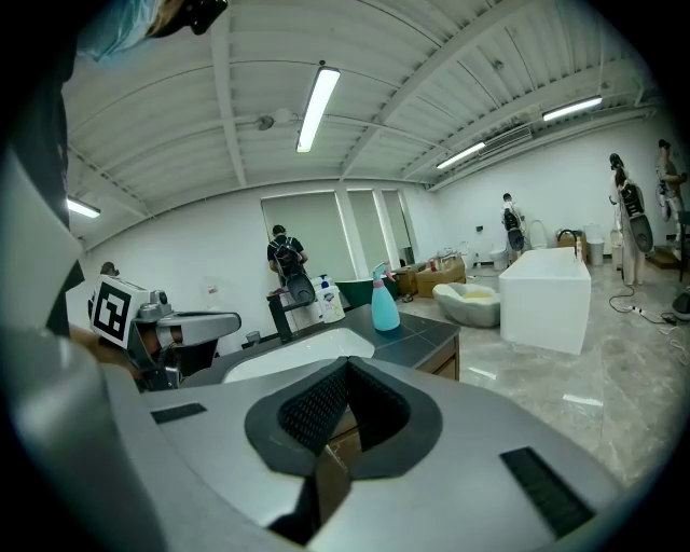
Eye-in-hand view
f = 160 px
Q: Relative to the camera, is pixel (331, 266) farther off than pixel (276, 308)? (yes/no)
A: yes
Q: Relative to the camera, is pixel (280, 177) farther off than pixel (295, 254)? (yes/no)
A: yes
Q: Relative to the camera, is pixel (305, 350) farther off than pixel (364, 202)? (yes/no)
A: no
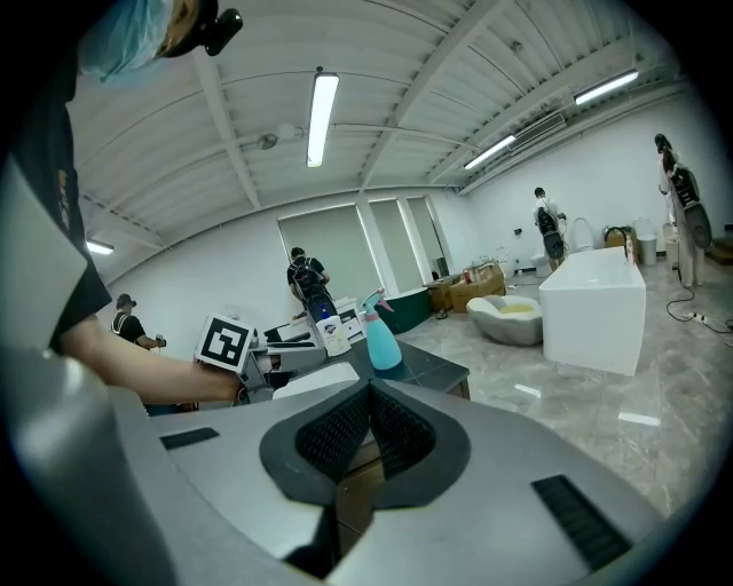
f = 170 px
Q: Relative to the camera, is pixel (330, 202) farther off than pixel (473, 388)? (yes/no)
A: yes
Q: Relative to the camera, is pixel (388, 282) farther off than pixel (459, 322)? (yes/no)
A: yes
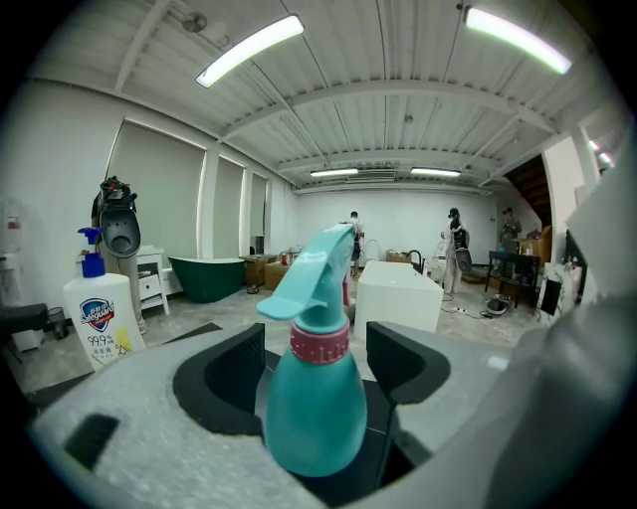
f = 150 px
Q: Relative to the camera, is pixel (421, 238) farther off than pixel (240, 154)? (yes/no)
A: yes
Q: Relative to the camera, is pixel (396, 281) farther off than pixel (265, 188)? (yes/no)
A: no
